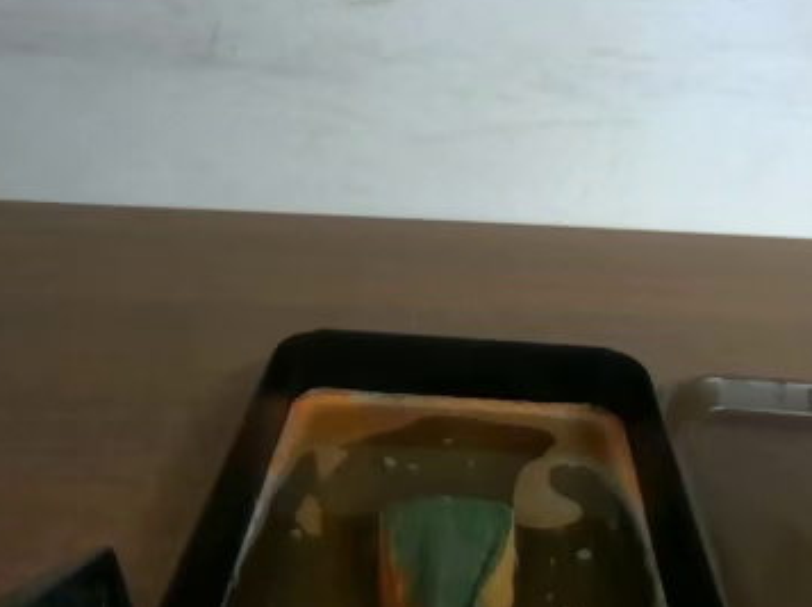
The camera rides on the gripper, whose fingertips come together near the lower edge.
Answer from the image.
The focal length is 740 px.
- lateral correction for the black tray @ (396, 364) (cm; count right as positive): -5.3
- approach-axis distance from the gripper tips to the black tray @ (396, 364) (cm): 27.1
